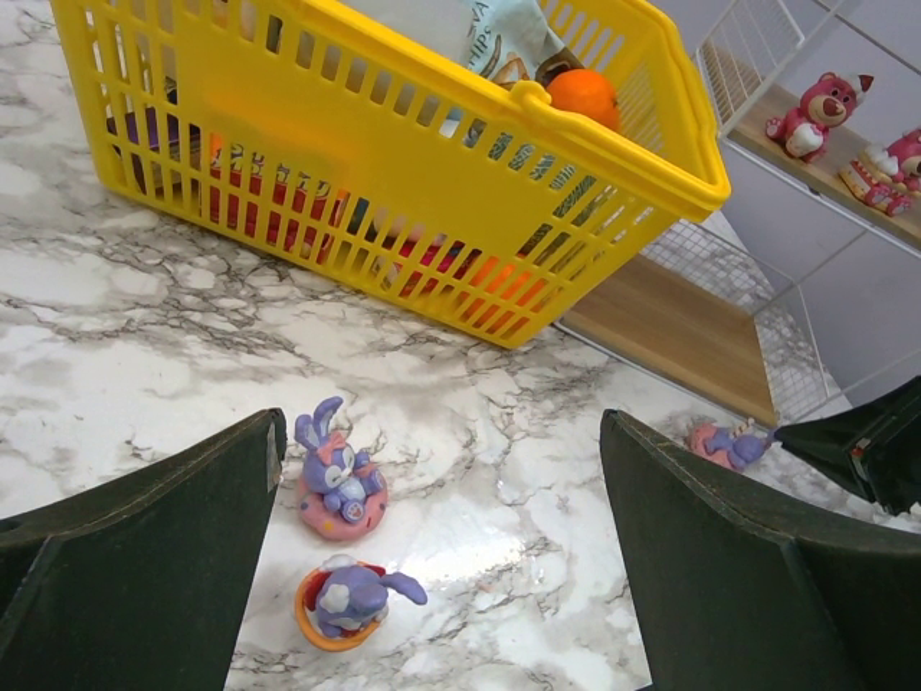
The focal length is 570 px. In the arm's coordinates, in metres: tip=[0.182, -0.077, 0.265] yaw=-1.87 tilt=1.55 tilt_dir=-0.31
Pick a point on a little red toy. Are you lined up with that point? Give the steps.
Little red toy: pixel (829, 101)
Spot straight below the gripper: (290, 615)
Offset right in the picture ≈ 0.285 m
Offset up in the picture ≈ 0.322 m
Picture right, in the arm's axes = (cos(yaw), sin(yaw)) = (cos(-1.87), sin(-1.87)) = (-0.295, -0.956)
Picture up, in the arm's axes = (-sin(yaw), cos(yaw)) = (0.956, -0.295)
Move = offset right × picture right + offset up × picture up = 0.285 × (-0.295, -0.956) + 0.322 × (0.956, -0.295) = (0.224, -0.367) m
New position = tip + move = (0.182, -0.077) + (0.224, -0.367) = (0.406, -0.444) m
Distance to move = √(0.224² + (-0.367)²) = 0.430 m
Lined up (within 0.02 m)? 0.430 ≥ 0.02, so no
